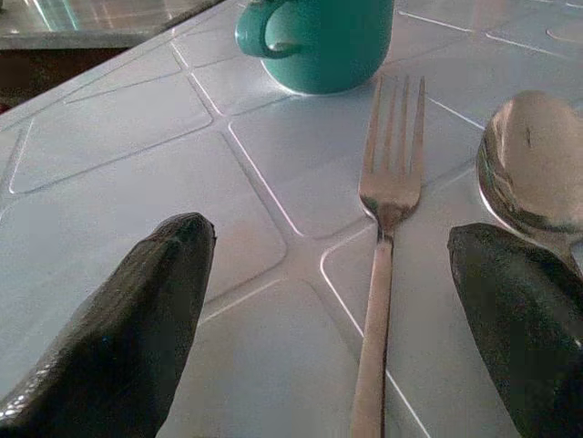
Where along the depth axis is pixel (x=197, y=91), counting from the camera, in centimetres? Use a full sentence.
From where the picture was taken, pixel (x=197, y=91) is about 23.4 centimetres away.
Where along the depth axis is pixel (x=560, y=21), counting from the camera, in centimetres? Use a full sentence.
From where the picture was taken, pixel (x=560, y=21) is about 27.5 centimetres away.
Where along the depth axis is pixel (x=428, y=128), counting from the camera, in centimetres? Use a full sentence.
From where the picture was taken, pixel (x=428, y=128) is about 17.0 centimetres away.
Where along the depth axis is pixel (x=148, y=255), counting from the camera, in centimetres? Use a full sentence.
From where the picture was taken, pixel (x=148, y=255) is about 7.3 centimetres away.
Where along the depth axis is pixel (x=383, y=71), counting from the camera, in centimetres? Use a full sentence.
From where the picture was taken, pixel (x=383, y=71) is about 22.8 centimetres away.
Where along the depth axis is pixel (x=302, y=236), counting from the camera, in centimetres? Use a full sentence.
From where the picture was taken, pixel (x=302, y=236) is about 12.6 centimetres away.
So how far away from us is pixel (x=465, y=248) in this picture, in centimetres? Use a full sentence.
The depth of pixel (x=465, y=248) is 9.2 centimetres.
